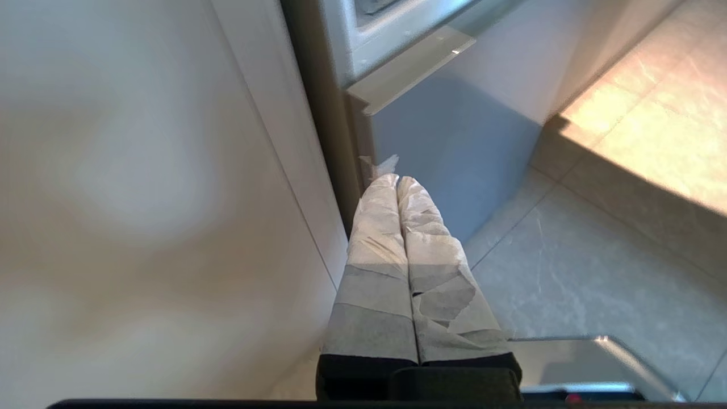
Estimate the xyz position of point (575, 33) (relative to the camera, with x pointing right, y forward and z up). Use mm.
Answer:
(438, 762, 360)

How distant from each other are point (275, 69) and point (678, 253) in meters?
1.303

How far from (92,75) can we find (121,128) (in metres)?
0.048

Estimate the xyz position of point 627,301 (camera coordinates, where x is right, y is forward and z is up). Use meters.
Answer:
(0.763, 1.059, -0.274)

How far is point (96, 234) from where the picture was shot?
0.344 metres

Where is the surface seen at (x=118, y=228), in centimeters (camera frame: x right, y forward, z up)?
(-23.9, 35.7, -2.1)

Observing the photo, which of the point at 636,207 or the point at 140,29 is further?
the point at 636,207

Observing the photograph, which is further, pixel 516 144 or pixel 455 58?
pixel 516 144

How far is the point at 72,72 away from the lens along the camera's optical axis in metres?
0.264

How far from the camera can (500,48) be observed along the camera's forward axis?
0.566m

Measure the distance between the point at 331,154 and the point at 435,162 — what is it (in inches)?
7.67

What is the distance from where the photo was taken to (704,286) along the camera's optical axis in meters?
1.055

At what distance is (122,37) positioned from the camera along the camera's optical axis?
0.900ft

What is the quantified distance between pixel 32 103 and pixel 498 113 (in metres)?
0.687

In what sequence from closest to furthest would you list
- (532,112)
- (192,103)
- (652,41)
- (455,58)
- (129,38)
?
1. (129,38)
2. (192,103)
3. (455,58)
4. (532,112)
5. (652,41)

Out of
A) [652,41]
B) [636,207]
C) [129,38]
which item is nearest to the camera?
[129,38]

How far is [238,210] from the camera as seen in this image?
1.546ft

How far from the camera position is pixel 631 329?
102.0 cm

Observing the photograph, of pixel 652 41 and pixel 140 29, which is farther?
pixel 652 41

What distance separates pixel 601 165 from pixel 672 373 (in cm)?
68.1

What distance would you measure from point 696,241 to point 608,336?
1.437 feet

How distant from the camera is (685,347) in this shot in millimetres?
984

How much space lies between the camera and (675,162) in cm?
128.1
